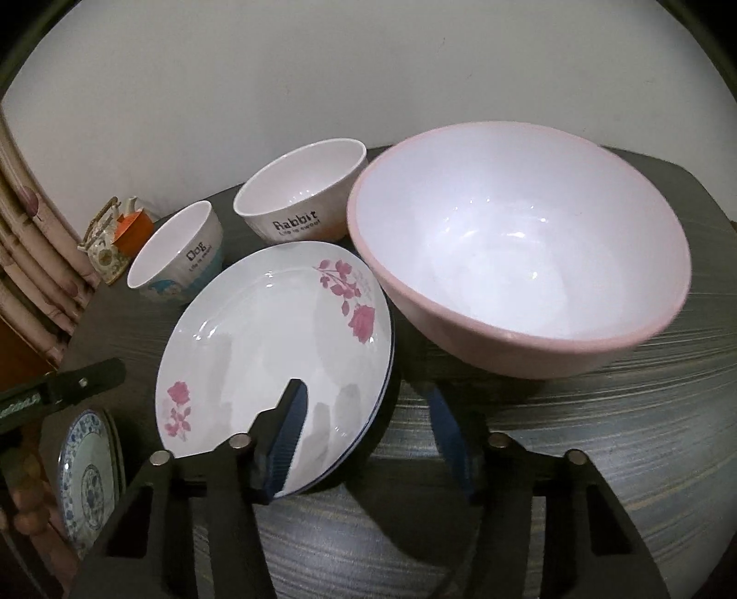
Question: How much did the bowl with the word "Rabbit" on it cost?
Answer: The photo doesn't show its price, so I can't tell.

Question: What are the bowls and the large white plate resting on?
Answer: A dark table

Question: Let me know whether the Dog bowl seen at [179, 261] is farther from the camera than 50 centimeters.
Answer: Nope

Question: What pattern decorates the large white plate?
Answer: Pink flowers

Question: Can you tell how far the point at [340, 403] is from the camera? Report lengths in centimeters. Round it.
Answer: 14

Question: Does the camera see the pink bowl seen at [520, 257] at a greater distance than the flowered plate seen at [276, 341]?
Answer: Nope

